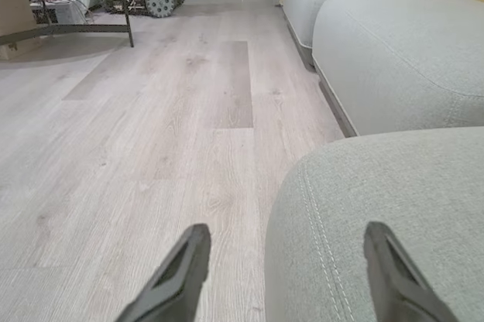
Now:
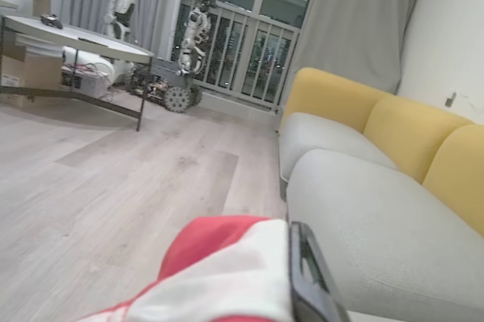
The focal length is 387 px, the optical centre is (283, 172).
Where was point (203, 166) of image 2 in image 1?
[213, 61]
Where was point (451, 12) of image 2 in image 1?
out of view
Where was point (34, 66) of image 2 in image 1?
[1, 9]
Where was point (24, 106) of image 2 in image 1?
[10, 57]
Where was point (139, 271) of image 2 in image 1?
[189, 177]
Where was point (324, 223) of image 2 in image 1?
[380, 59]
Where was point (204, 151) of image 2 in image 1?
[208, 46]
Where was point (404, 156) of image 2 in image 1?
out of view
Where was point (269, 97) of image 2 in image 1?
out of view
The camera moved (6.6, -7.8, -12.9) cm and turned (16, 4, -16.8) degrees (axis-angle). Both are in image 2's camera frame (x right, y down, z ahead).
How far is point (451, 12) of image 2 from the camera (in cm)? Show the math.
In image 1: out of view, so can't triangulate
Depth by eye ≈ 282.0 cm
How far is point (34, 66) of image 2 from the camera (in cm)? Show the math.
In image 1: (1, 9)
Lens distortion: too large to triangulate
Depth by eye ≈ 208.9 cm
